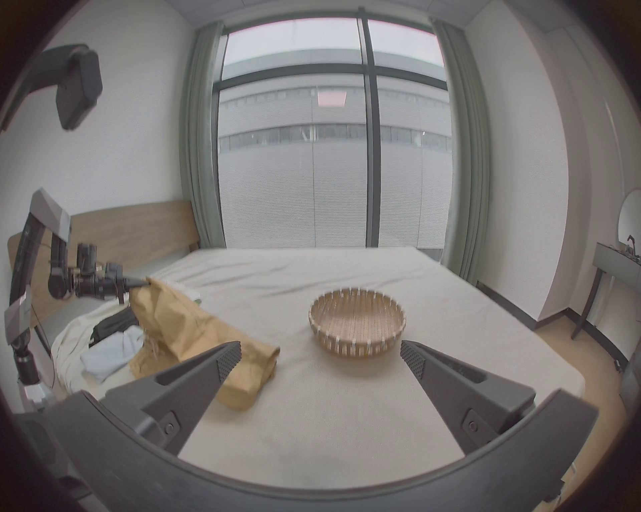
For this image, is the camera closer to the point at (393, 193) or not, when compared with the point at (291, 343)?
nope
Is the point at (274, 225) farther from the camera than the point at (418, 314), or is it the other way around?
point at (274, 225)
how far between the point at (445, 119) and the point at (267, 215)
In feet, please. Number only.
6.1
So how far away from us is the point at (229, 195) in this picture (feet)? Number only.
4.7
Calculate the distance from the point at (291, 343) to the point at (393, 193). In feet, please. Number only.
4.4
